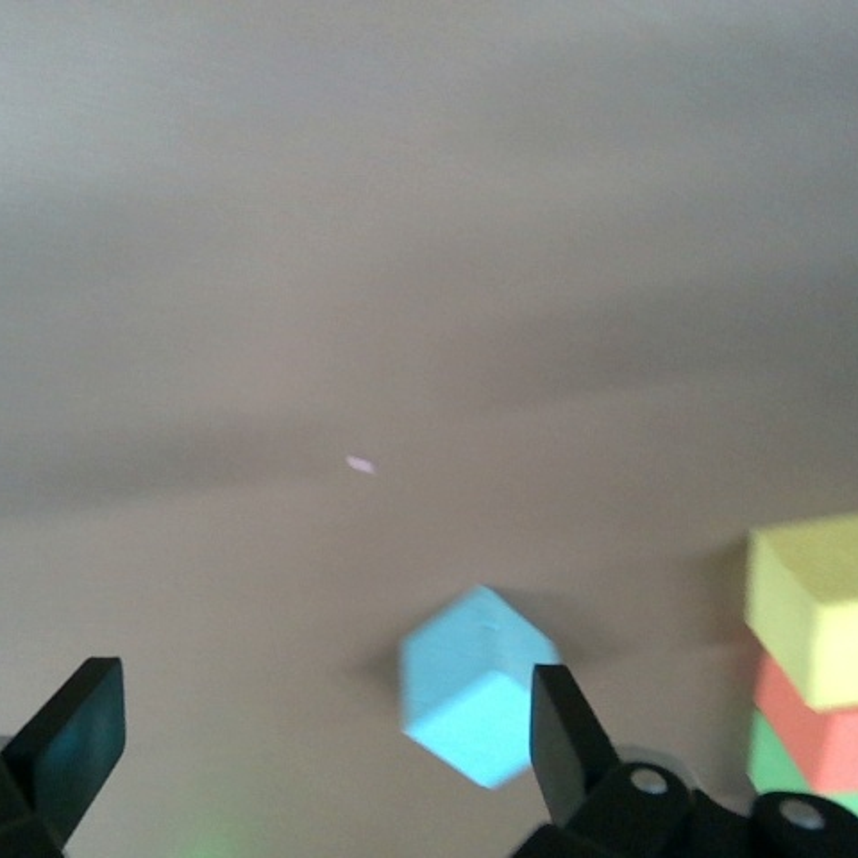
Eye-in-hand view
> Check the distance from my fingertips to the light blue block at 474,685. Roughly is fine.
The gap is 7 inches.
